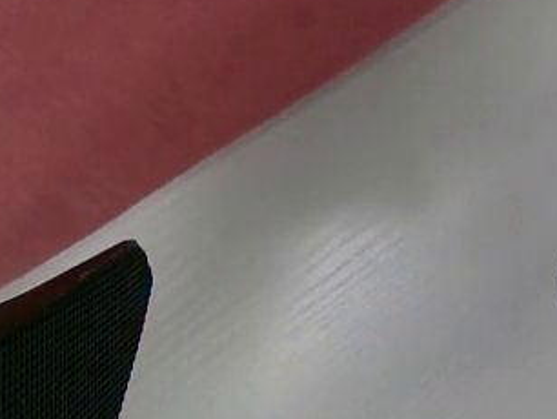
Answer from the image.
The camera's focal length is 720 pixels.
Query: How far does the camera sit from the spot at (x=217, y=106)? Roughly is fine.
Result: approx. 236 millimetres
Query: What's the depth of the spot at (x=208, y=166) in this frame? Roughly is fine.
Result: approx. 242 millimetres
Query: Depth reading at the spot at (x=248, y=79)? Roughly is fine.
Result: approx. 234 millimetres
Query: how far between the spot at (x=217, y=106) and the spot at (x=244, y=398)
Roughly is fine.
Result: approx. 104 millimetres
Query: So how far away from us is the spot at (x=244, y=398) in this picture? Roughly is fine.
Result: approx. 260 millimetres
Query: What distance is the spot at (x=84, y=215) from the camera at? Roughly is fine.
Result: approx. 244 millimetres
